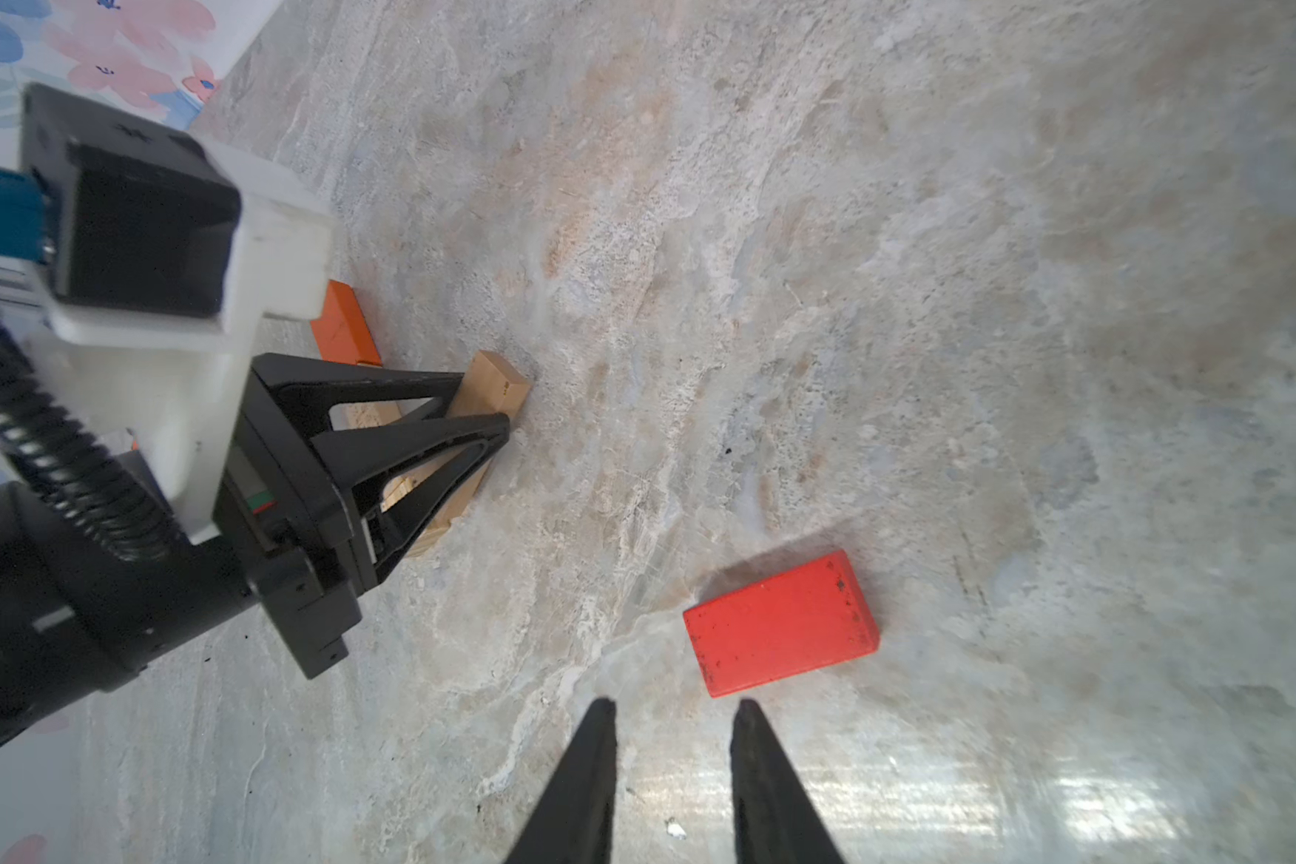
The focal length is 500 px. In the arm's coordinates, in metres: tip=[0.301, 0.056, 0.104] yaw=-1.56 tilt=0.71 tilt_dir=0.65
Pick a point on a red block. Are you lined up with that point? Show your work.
Red block: at (796, 623)
Spot straight below the gripper: (791, 627)
Error right in the image ≈ 0.002 m
Error up in the image ≈ 0.001 m
Image right, in the arm's axes = (cos(yaw), sin(yaw)) = (cos(-1.56), sin(-1.56)) = (0.011, -1.000)
Image up, in the arm's axes = (-sin(yaw), cos(yaw)) = (1.000, 0.011)
Move = error right × image right + error up × image up = 0.002 × (0.011, -1.000) + 0.001 × (1.000, 0.011) = (0.001, -0.002) m
New position = tip + move = (0.301, 0.056) + (0.001, -0.002) = (0.302, 0.054) m
Length of the move = √(0.001² + (-0.002)²) = 0.002 m
Lined up (within 0.02 m)? 0.002 < 0.02, so yes
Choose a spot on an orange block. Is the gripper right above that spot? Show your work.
Orange block: at (342, 331)
Spot straight below the gripper: (791, 627)
Error right in the image ≈ -0.260 m
Error up in the image ≈ 0.128 m
Image right, in the arm's axes = (cos(yaw), sin(yaw)) = (cos(-1.56), sin(-1.56)) = (0.011, -1.000)
Image up, in the arm's axes = (-sin(yaw), cos(yaw)) = (1.000, 0.011)
Move = error right × image right + error up × image up = -0.260 × (0.011, -1.000) + 0.128 × (1.000, 0.011) = (0.125, 0.261) m
New position = tip + move = (0.301, 0.056) + (0.125, 0.261) = (0.426, 0.317) m
Length of the move = √(0.125² + 0.261²) = 0.289 m
Lined up (within 0.02 m)? 0.289 ≥ 0.02, so no
